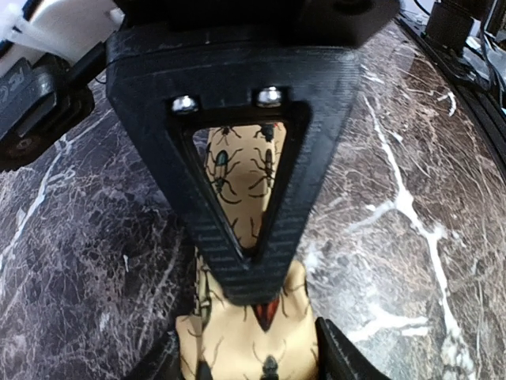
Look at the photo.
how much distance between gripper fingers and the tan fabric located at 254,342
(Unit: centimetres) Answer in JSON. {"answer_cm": 2}
